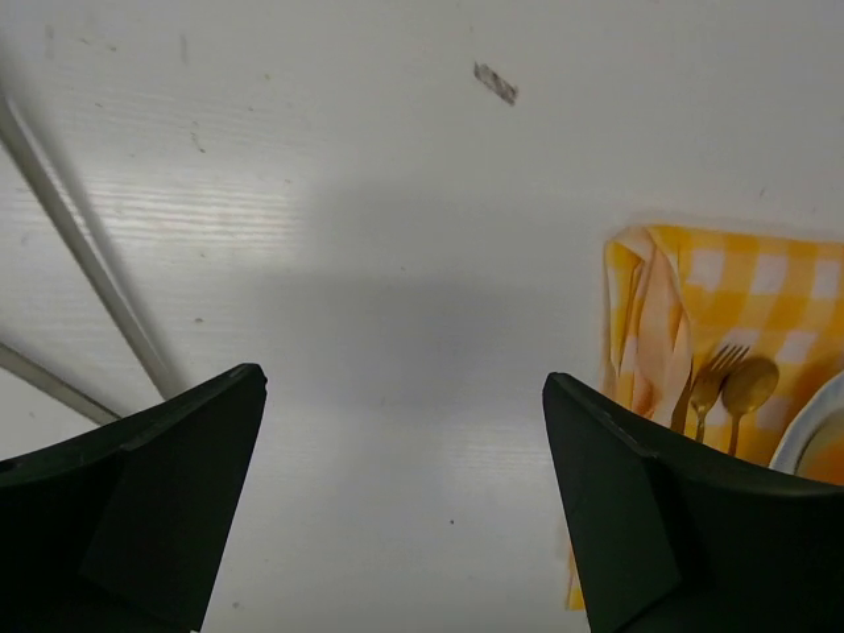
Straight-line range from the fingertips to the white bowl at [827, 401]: 13.6 inches.
